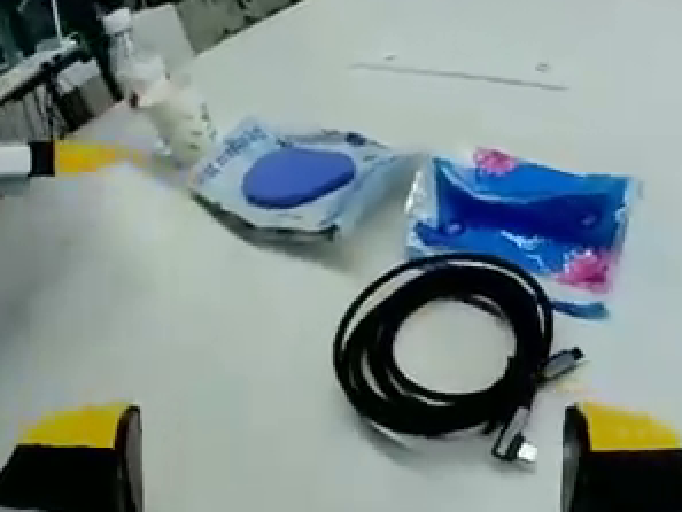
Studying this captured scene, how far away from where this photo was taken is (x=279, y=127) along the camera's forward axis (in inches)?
19.79

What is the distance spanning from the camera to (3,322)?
380 mm

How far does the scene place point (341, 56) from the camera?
24.72 inches

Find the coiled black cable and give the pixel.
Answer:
[444, 340]

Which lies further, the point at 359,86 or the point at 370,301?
the point at 359,86

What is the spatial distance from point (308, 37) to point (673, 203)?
2.156 ft

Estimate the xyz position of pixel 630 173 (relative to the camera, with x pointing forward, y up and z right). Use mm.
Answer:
(289, 52, 200)

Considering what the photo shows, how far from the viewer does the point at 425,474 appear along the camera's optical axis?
195 mm

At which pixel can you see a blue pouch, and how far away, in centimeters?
[524,216], 26.9 centimeters

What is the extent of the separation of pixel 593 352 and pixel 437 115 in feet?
0.915

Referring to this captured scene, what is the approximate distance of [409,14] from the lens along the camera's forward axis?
0.697m

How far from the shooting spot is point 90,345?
0.324 metres

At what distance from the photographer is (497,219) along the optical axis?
11.08 inches

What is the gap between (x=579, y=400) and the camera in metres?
0.195

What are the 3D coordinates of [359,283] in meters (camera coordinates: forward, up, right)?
(0.297, -0.017, 0.011)

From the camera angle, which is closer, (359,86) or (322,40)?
(359,86)

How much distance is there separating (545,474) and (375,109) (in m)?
0.383

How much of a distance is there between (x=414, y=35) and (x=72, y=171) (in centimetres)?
47.6

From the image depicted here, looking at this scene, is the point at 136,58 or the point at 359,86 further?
the point at 359,86
